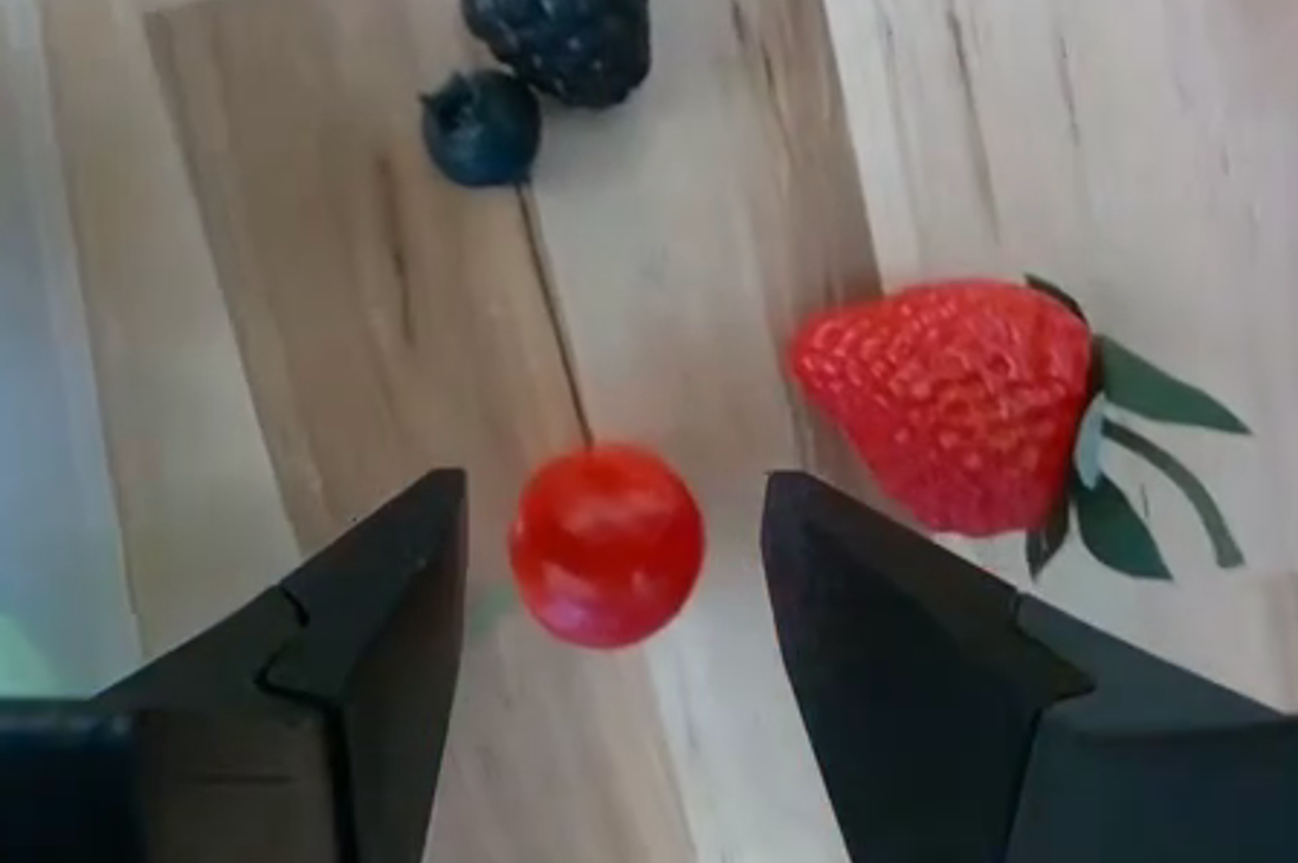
- Setting something down next to the strawberry seen at (948, 401) but not between the strawberry seen at (948, 401) and the small red cherry seen at (604, 545), which side of the strawberry seen at (948, 401) should it go, right or left?
- Right.
- To slide the strawberry seen at (948, 401) toward the small red cherry seen at (604, 545), which way do I push it, left or right, from the camera's view?
- Left.
- In OpenGL-style texture coordinates with v = 0 at the bottom of the image, which has the smaller v, the strawberry seen at (948, 401) or the small red cherry seen at (604, 545)?
- The small red cherry.
- Which has less clearance from the photo's top edge, the small red cherry seen at (604, 545) or the strawberry seen at (948, 401)?
- The strawberry.
